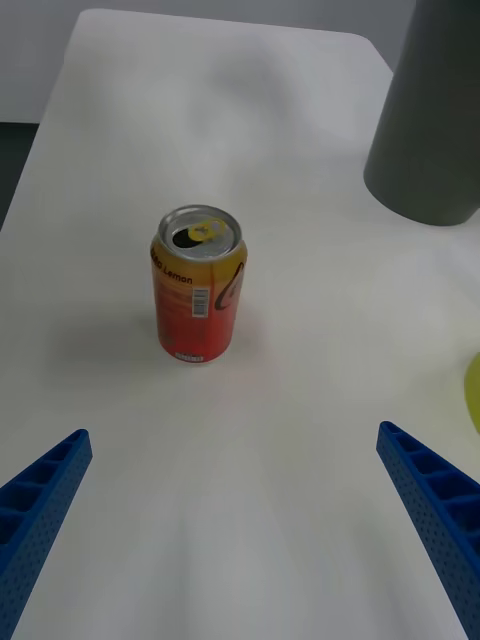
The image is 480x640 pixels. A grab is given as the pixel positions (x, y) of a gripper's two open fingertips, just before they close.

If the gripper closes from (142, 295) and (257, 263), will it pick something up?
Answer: Yes

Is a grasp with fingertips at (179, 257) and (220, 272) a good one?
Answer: No

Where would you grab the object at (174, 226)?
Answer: [[135, 262], [259, 272]]

